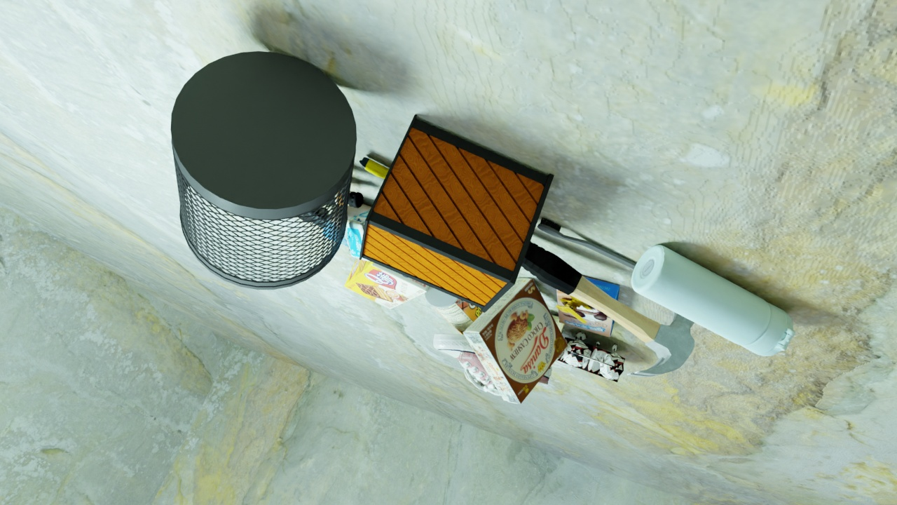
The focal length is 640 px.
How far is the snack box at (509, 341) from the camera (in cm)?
103.3
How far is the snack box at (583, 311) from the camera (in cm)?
100.4
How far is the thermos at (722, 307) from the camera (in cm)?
79.6
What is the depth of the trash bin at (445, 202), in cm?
76.6
